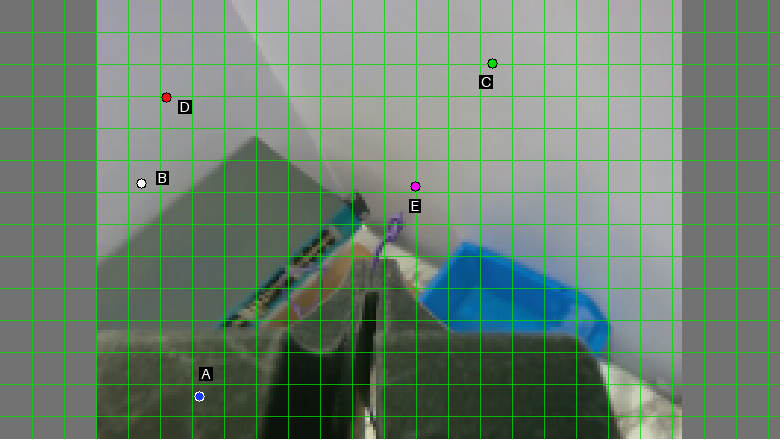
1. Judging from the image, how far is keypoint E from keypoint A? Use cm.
56.6 centimetres
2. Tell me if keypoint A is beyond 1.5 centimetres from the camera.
yes
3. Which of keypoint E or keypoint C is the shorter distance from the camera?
keypoint C
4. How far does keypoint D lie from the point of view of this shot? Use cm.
52.9 centimetres
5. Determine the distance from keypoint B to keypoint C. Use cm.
53.6 centimetres
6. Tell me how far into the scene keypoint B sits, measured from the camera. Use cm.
54.9 centimetres
